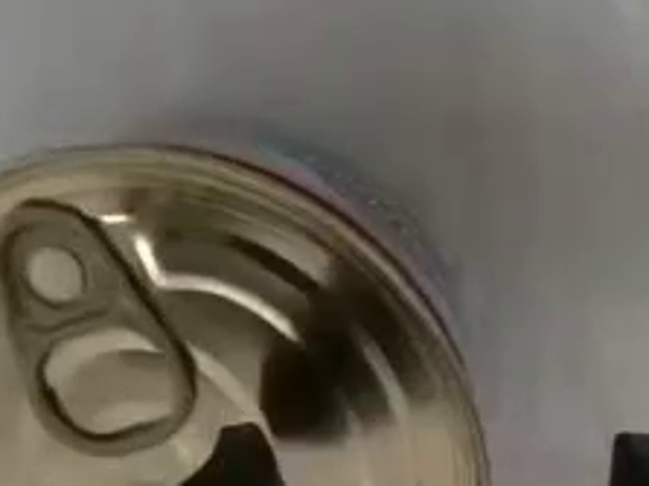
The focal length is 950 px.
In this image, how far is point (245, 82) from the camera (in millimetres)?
147

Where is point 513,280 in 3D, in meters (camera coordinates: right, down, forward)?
(0.030, 0.006, 0.146)

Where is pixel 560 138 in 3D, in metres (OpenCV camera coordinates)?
(0.035, -0.016, 0.140)

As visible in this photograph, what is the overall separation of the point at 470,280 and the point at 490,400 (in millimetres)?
21

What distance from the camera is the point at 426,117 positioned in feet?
0.469

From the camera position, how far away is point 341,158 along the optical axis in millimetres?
147

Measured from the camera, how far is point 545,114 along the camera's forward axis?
13.9 centimetres

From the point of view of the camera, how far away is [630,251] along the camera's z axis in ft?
0.464

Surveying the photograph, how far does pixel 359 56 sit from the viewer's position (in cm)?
14.3

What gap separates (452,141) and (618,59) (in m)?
0.027

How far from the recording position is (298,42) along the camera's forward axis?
0.144 meters

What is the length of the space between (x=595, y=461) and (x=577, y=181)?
4.7 cm

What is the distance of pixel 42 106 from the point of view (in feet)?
0.506

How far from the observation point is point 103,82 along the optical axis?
5.96 inches

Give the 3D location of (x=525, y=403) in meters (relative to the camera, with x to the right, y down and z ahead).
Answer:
(0.033, 0.026, 0.150)
